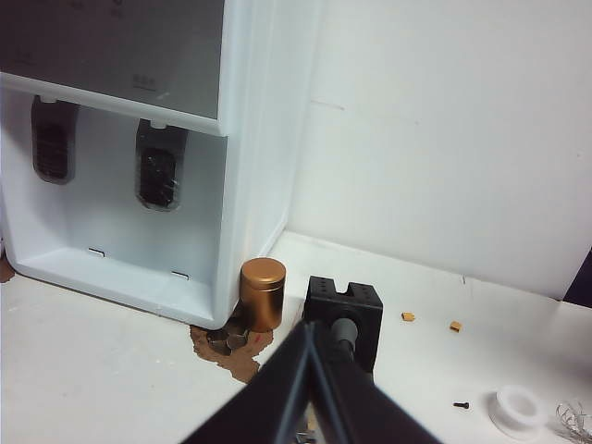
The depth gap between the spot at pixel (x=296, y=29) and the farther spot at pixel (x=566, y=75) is three inches.
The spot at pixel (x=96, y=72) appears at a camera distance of thirteen inches.
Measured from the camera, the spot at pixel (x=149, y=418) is thirteen inches away.
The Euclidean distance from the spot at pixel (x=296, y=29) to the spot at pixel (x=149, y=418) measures fifteen inches.
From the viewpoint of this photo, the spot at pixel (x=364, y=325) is fifteen inches away.
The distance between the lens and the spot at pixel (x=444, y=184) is twenty-two inches.
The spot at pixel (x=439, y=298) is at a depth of twenty-two inches.
